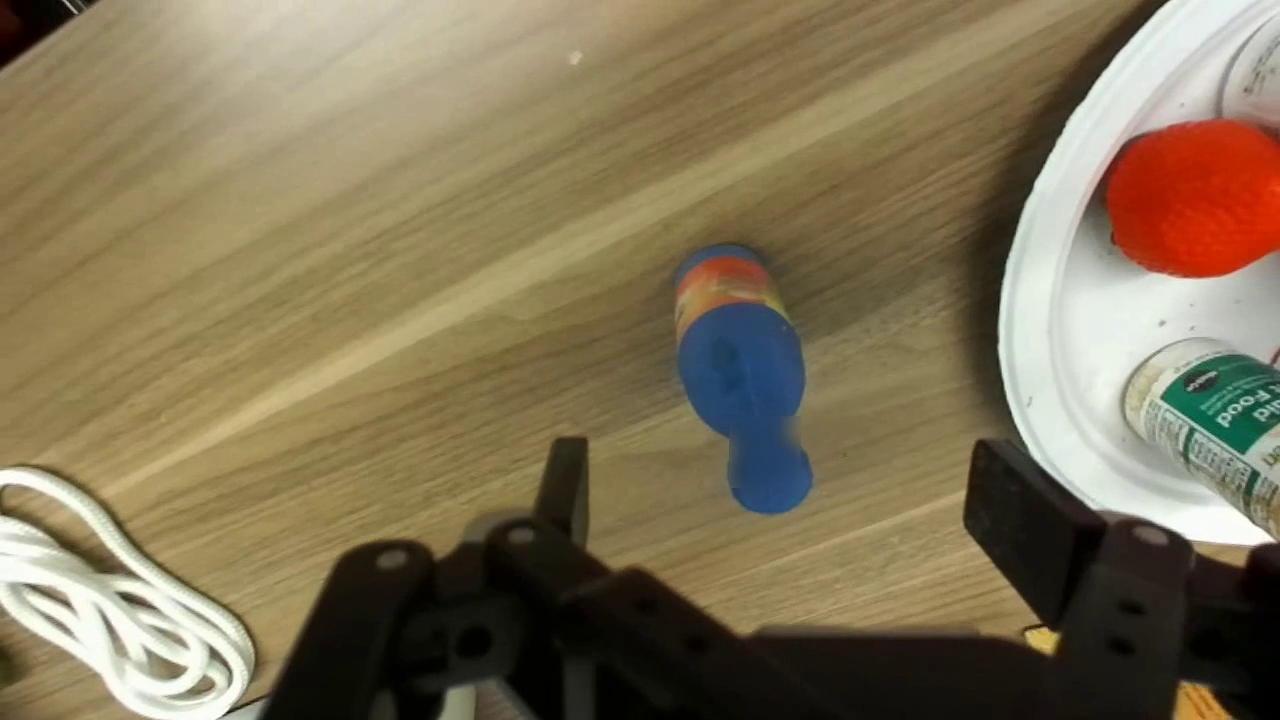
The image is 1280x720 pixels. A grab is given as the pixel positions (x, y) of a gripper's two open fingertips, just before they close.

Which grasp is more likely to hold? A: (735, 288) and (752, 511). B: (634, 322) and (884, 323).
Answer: A

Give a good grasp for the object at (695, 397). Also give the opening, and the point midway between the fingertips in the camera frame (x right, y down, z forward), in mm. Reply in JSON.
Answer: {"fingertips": [[666, 397], [845, 400]], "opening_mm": 43, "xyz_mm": [27, 8, 175]}

